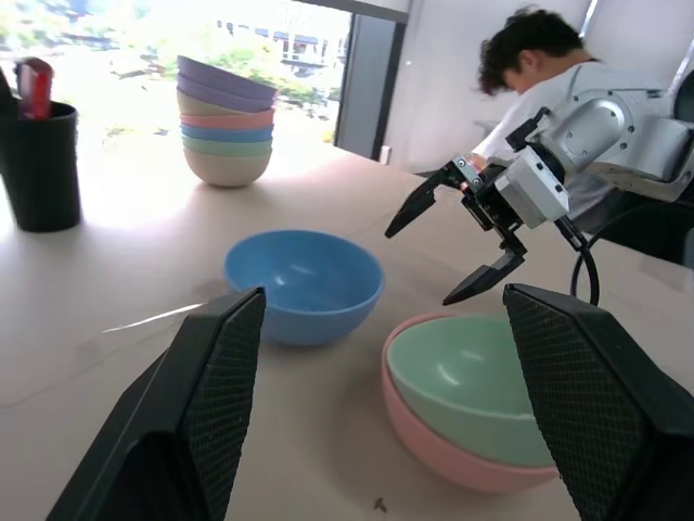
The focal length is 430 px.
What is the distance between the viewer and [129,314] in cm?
34.5

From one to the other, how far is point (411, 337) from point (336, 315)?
5.4cm

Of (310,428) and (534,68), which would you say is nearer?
(310,428)

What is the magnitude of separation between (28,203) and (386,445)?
0.42 metres

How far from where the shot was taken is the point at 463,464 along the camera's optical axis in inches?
8.83

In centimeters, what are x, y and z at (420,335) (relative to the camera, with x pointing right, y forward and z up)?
(5.2, 30.3, -5.2)

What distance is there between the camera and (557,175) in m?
0.33

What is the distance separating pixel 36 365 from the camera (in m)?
0.29

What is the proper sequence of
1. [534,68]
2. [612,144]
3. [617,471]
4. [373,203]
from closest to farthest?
1. [617,471]
2. [612,144]
3. [373,203]
4. [534,68]

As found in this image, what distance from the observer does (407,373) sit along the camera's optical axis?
0.29 m

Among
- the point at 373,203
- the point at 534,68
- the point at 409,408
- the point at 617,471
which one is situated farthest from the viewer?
the point at 534,68

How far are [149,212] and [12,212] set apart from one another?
0.13 metres

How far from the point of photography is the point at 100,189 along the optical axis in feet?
1.76

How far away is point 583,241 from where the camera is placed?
343 mm

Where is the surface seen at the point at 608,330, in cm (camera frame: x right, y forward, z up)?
(4.5, 7.2, -1.2)

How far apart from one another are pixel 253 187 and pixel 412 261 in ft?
0.89

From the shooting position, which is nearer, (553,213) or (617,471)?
(617,471)

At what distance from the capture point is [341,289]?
0.39 metres

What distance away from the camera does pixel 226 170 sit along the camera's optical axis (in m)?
0.59

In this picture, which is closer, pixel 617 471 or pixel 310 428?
pixel 617 471

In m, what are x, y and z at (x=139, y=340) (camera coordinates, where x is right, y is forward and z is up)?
(-0.158, 0.322, -0.059)

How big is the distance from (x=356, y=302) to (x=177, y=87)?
0.39 meters

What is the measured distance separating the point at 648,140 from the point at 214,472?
37.8 cm
